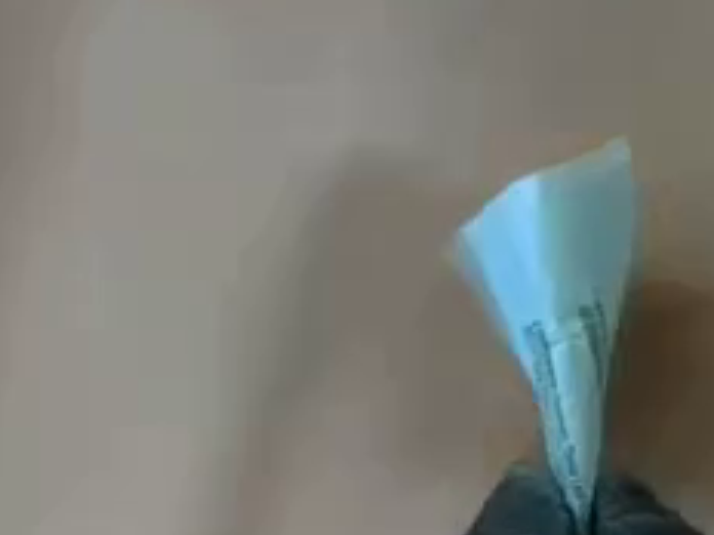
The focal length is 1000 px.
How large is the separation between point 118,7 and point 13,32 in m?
0.01

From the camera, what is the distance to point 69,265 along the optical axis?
11.8 centimetres

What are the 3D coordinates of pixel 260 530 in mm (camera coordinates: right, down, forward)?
(-11, 32, 120)

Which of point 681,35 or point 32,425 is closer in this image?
point 681,35

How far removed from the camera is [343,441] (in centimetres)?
11.6

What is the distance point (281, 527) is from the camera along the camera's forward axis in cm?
11.9

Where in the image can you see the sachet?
(570,416)

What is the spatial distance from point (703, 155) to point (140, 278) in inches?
2.49

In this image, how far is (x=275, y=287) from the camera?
0.373 feet

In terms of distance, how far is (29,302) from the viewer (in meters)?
0.12

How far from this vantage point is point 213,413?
118mm

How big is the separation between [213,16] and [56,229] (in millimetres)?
30

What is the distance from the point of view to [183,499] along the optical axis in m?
0.12

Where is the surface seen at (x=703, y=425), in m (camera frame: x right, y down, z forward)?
(0.038, 0.018, 0.106)

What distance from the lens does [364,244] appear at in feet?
0.36

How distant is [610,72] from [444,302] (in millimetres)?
30
